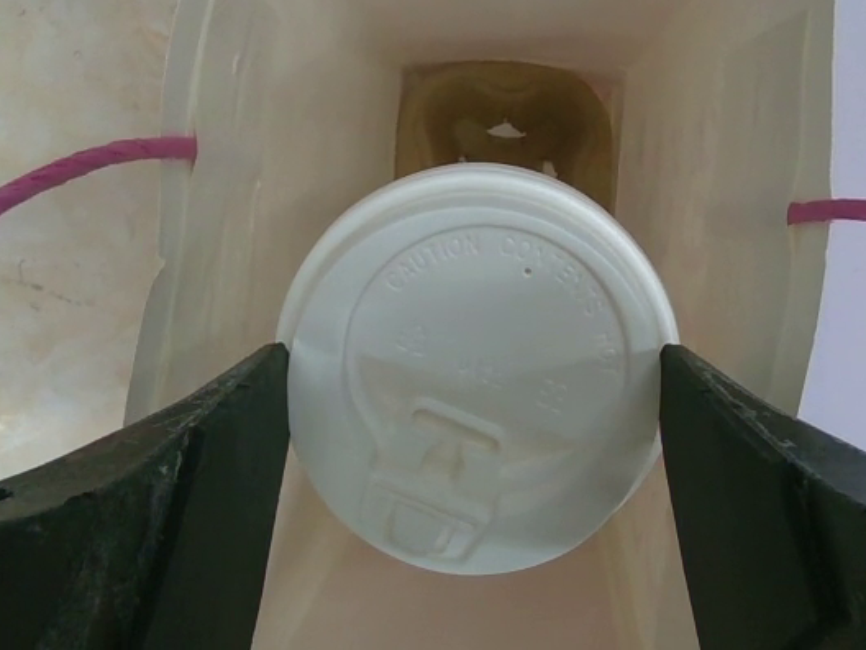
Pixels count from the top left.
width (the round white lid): 7.7 cm.
